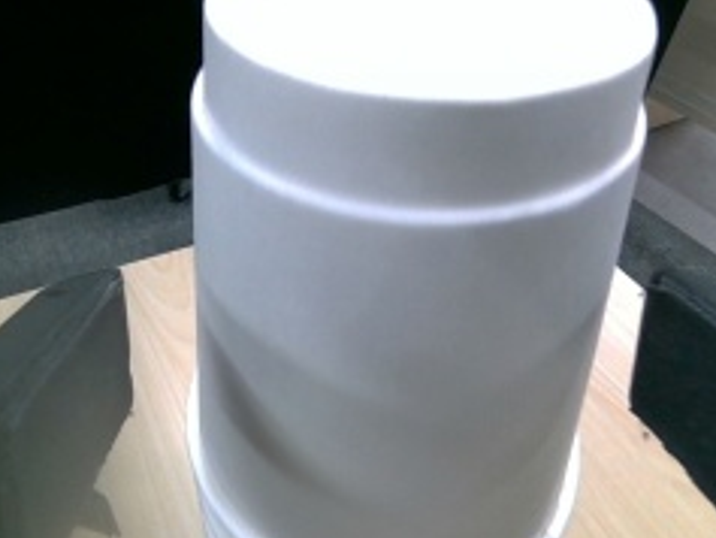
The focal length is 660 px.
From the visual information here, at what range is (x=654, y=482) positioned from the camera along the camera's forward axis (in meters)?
0.421

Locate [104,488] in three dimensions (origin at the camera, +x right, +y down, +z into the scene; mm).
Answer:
(-157, 136, 397)

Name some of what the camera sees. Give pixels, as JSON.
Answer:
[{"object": "top cup", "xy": [415, 249]}]

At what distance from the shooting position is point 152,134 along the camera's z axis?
4.111ft

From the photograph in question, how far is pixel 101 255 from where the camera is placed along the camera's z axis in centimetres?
156.7

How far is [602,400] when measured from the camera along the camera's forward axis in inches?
18.34

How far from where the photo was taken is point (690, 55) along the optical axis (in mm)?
1492

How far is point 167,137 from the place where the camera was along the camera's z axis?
1.272 meters

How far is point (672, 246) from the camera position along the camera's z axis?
1679 mm

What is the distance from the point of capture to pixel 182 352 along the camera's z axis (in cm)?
47.9
